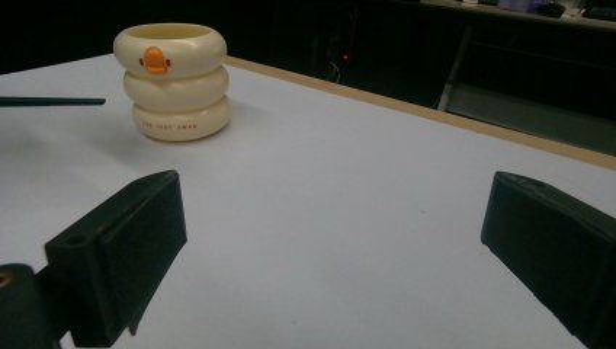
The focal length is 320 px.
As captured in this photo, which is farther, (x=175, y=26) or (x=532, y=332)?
(x=175, y=26)

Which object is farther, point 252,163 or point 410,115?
point 410,115

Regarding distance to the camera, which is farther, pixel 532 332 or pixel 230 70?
pixel 230 70

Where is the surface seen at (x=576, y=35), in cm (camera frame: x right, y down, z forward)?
(71.0, -36.7, 83.1)

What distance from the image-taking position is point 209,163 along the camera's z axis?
29.4cm

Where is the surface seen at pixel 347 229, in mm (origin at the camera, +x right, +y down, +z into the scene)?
(30, 40, 233)

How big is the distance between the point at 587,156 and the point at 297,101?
14.56 inches

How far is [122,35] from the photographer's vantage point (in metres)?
0.28

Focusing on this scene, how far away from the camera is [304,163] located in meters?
0.30

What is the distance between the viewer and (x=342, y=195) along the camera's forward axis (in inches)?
10.44

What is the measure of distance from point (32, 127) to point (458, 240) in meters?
0.42

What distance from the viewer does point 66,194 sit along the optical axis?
9.70 inches

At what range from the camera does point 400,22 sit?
5.188ft

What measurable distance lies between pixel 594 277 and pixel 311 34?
5.636 ft

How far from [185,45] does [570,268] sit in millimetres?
294

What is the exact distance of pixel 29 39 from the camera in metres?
0.67

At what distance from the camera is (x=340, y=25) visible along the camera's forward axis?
1.86 m

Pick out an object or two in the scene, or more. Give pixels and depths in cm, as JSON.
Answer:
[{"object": "cup", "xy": [173, 80], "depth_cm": 28.5}]
